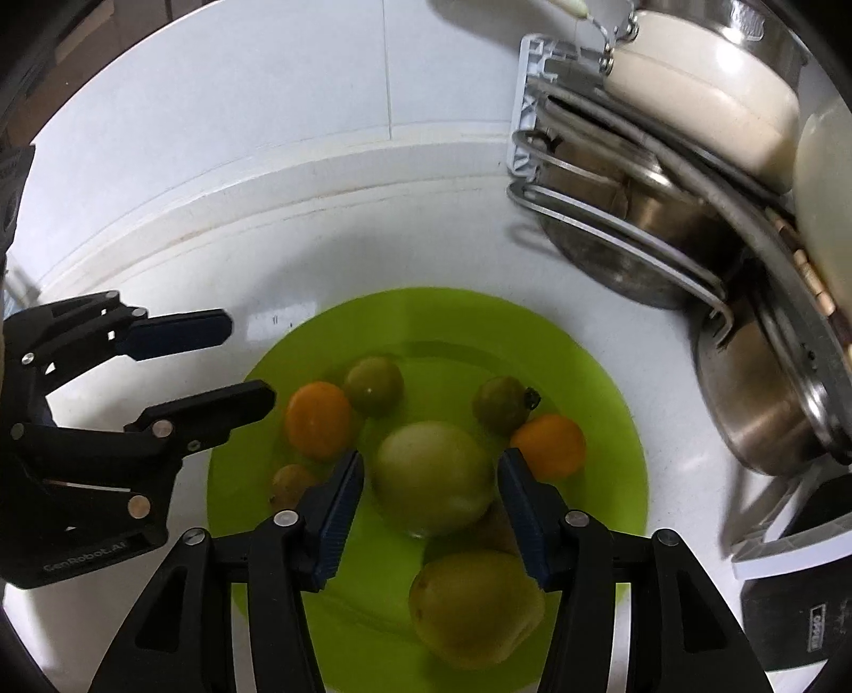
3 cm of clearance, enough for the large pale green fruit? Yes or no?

No

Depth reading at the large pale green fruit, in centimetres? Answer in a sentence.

Its depth is about 10.2 cm.

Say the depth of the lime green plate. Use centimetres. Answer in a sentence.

The depth is 14.8 cm.

